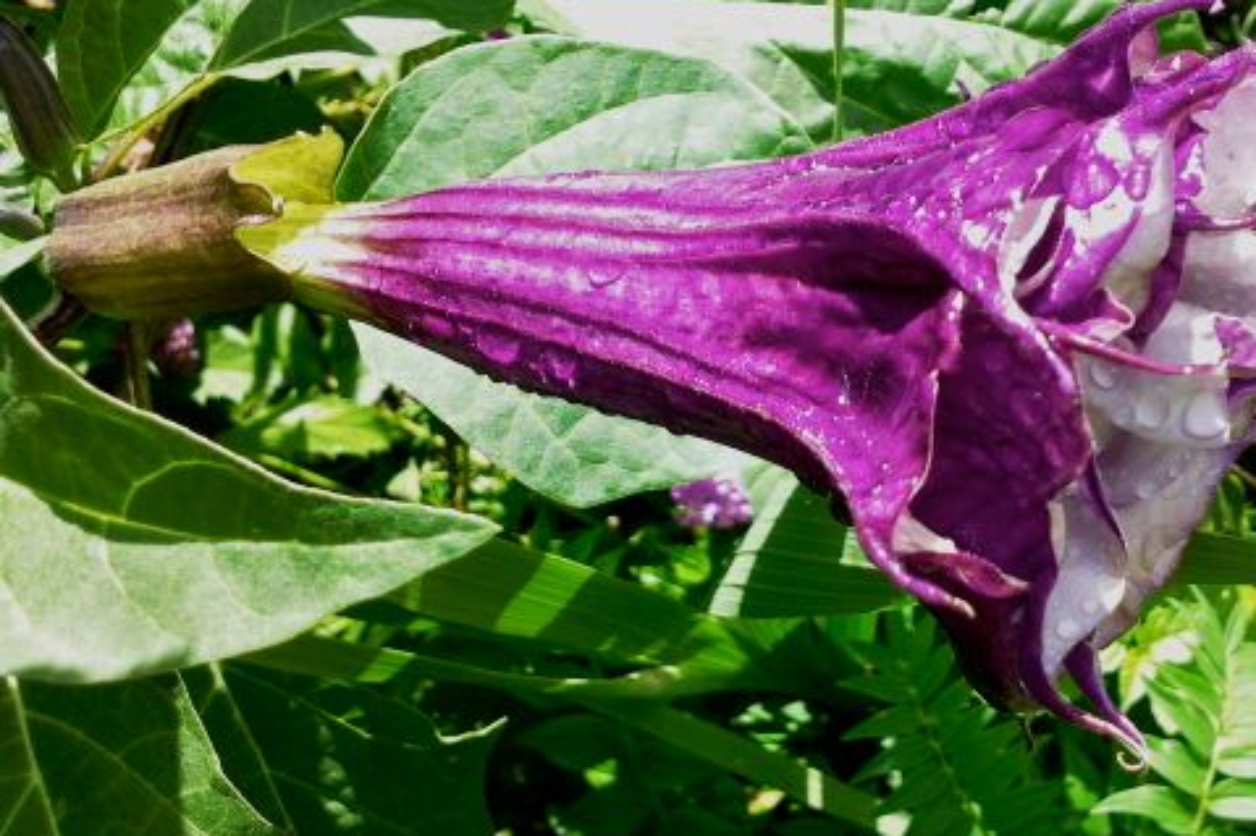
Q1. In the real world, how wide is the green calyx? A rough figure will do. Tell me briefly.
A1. Maybe 0.02 meters.

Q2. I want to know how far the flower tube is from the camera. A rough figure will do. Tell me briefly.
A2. Somewhere near 0.33 meters.

